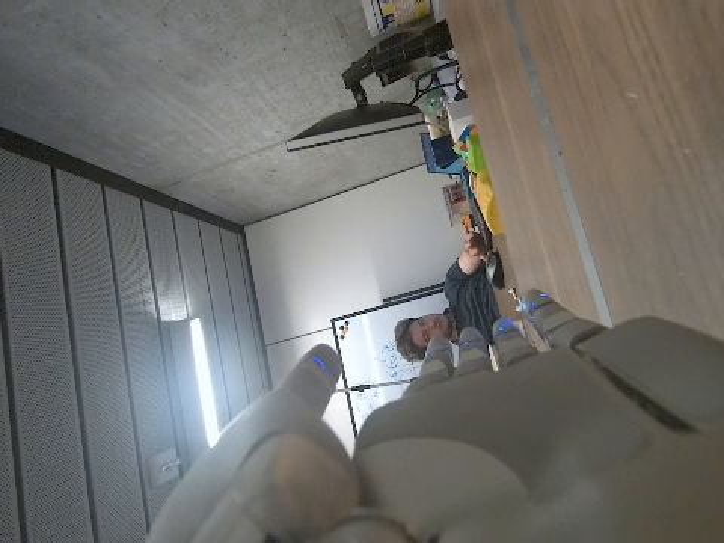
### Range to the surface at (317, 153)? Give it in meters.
1.931 m.

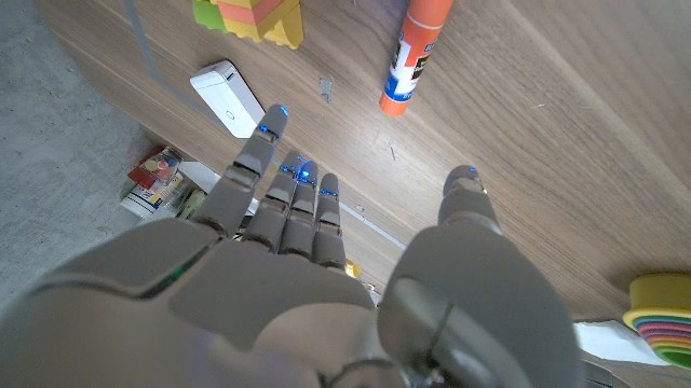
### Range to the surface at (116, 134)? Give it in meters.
0.717 m.

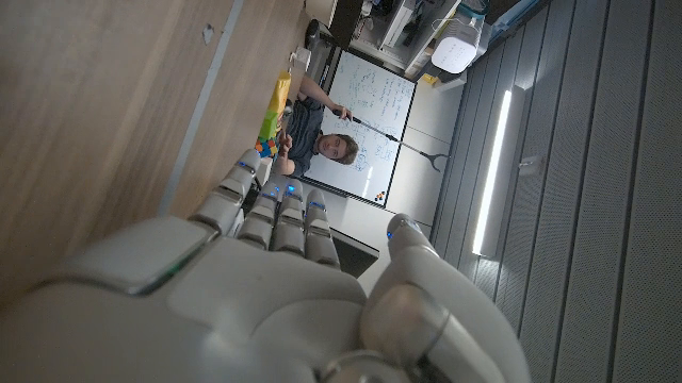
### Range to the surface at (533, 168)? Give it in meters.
1.529 m.

